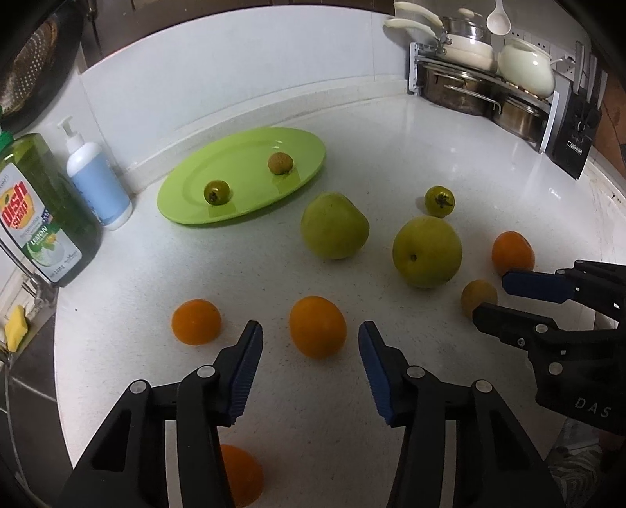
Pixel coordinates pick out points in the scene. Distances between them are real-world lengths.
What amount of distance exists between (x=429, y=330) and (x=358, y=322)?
0.050 meters

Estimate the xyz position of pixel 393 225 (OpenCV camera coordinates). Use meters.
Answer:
(0.075, -0.036, 0.204)

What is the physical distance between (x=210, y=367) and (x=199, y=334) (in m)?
0.075

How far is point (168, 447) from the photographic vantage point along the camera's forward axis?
0.106m

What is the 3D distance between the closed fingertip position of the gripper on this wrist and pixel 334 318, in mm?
15

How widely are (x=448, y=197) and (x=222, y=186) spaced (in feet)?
0.735

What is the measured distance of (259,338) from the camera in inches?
4.26

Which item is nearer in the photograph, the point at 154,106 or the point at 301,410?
the point at 301,410

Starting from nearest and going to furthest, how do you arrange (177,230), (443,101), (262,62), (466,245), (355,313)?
(355,313) → (466,245) → (177,230) → (262,62) → (443,101)

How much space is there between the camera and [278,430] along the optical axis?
4.57 inches

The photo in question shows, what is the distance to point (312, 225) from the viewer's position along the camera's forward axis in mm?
162

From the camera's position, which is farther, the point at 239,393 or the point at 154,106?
the point at 154,106

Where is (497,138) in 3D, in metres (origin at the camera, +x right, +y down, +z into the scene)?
(0.396, -0.269, 0.337)

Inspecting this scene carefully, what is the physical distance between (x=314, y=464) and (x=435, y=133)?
0.465m

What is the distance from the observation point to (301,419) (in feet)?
0.392

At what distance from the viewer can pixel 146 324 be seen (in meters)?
0.168

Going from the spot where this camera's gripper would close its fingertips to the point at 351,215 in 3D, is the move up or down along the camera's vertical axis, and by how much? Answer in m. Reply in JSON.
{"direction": "up", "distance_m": 0.069}

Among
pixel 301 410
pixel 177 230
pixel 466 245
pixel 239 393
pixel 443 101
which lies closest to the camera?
pixel 239 393

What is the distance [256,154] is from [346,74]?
1.098 feet

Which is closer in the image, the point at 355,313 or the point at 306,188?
the point at 355,313

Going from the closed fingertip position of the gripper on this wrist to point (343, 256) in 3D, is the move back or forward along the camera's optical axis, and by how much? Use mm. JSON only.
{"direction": "forward", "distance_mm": 41}

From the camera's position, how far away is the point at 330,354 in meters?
0.130

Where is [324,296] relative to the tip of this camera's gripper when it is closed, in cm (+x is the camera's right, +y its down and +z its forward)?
(1.0, -1.3, 3.9)

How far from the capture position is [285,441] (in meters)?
0.111

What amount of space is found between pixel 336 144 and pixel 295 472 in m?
0.366

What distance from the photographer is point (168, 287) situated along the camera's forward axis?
0.622 feet

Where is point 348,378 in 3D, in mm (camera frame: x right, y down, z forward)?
(23, 68, 132)
